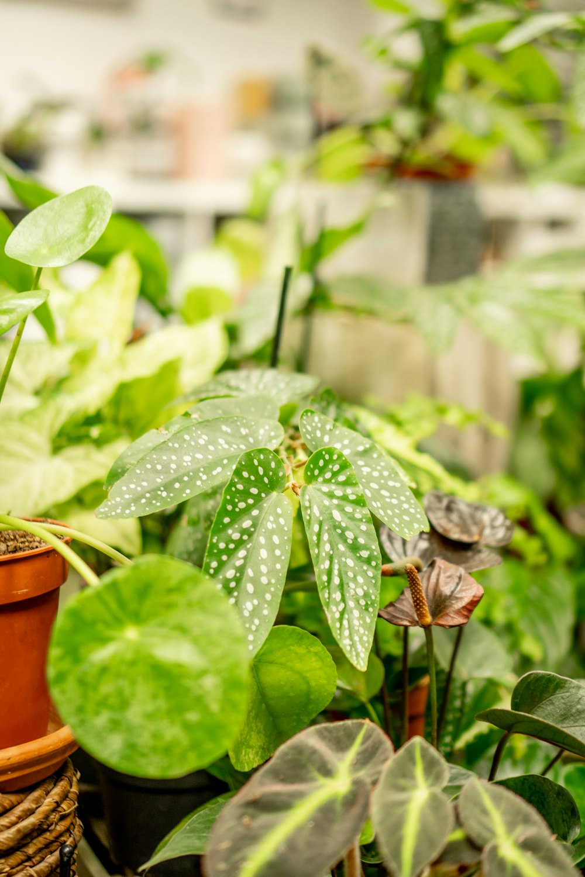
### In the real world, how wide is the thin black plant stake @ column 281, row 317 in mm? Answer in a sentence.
In reality, the thin black plant stake @ column 281, row 317 is 6 millimeters wide.

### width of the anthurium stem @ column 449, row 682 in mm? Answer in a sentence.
Side to side, the width of the anthurium stem @ column 449, row 682 is about 5 millimeters.

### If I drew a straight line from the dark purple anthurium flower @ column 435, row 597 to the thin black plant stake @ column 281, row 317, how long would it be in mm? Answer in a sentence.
The Euclidean distance from the dark purple anthurium flower @ column 435, row 597 to the thin black plant stake @ column 281, row 317 measures 296 millimeters.

